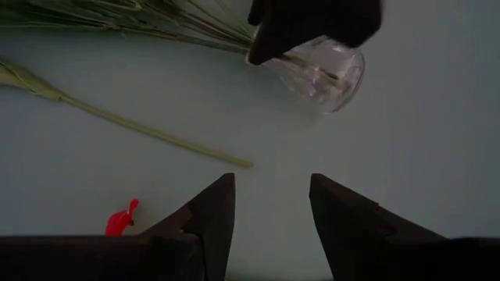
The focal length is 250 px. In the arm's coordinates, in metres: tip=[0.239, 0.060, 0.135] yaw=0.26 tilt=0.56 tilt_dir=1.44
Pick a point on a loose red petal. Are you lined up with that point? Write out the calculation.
Loose red petal: pixel (121, 222)
Going straight down, the gripper lands at: (228, 185)
Offset right in the picture ~ -0.088 m
Offset up in the picture ~ -0.029 m
Picture right, in the arm's axes = (cos(yaw), sin(yaw)) = (cos(0.26), sin(0.26)) = (0.966, 0.257)
Picture up, in the arm's axes = (-sin(yaw), cos(yaw)) = (-0.257, 0.966)
Move = offset right * picture right + offset up * picture up = -0.088 * (0.966, 0.257) + (-0.029) * (-0.257, 0.966) = (-0.078, -0.051) m
New position = tip + move = (0.239, 0.060) + (-0.078, -0.051) = (0.161, 0.009) m
Distance to move = sqrt((-0.078)**2 + (-0.051)**2) = 0.093 m
Lined up (within 0.02 m)? 0.093 >= 0.02, so no
